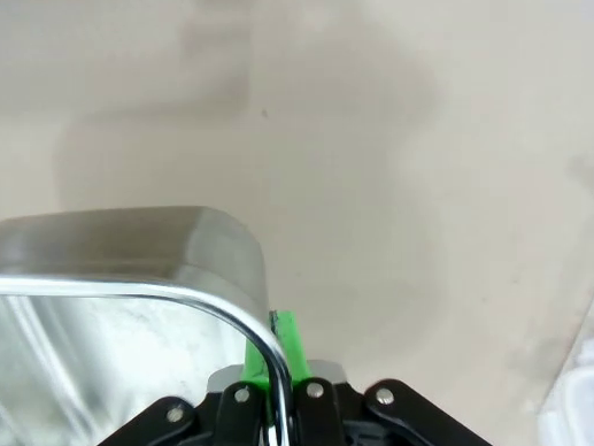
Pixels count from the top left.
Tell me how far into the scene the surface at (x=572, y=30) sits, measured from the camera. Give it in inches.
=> 8.1
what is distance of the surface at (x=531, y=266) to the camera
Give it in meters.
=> 0.270
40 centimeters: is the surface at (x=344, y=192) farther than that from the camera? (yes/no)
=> No
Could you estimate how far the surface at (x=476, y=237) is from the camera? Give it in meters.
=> 0.261
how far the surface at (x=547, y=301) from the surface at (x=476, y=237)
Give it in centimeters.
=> 9.5
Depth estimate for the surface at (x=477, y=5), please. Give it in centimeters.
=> 20.3
